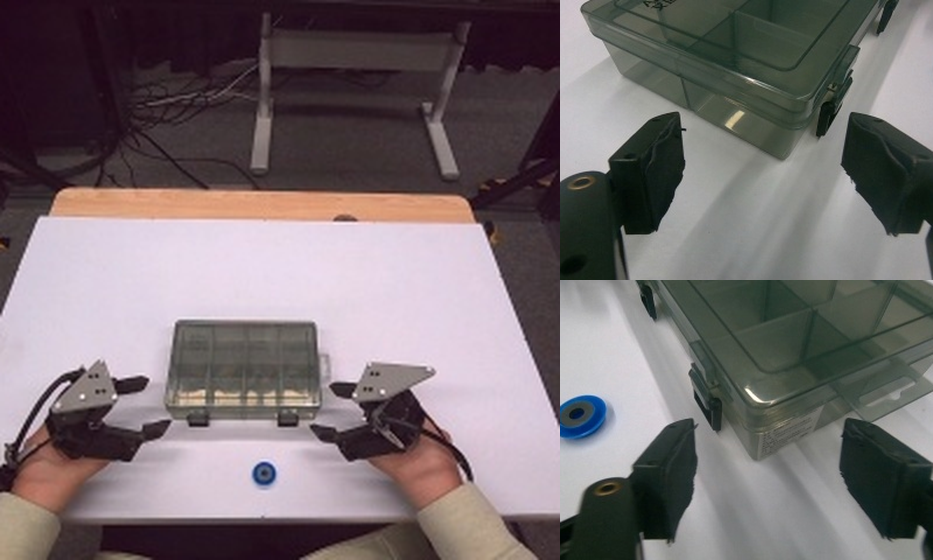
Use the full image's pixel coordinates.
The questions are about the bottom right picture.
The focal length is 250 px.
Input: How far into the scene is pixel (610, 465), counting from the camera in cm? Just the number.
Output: 13.0
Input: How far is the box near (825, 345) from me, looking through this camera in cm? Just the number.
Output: 11.7
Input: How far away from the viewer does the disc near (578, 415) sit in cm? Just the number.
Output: 14.0
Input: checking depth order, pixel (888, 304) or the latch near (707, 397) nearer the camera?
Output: latch near (707, 397)
